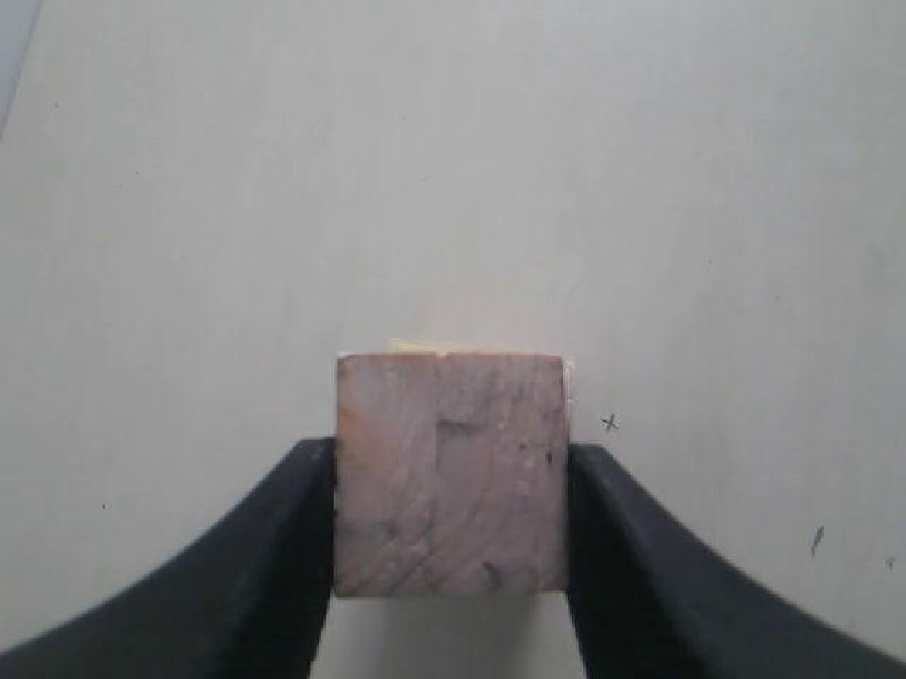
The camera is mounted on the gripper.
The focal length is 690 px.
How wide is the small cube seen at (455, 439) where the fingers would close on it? roughly 3.8 cm
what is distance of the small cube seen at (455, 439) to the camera roughly 11.6 cm
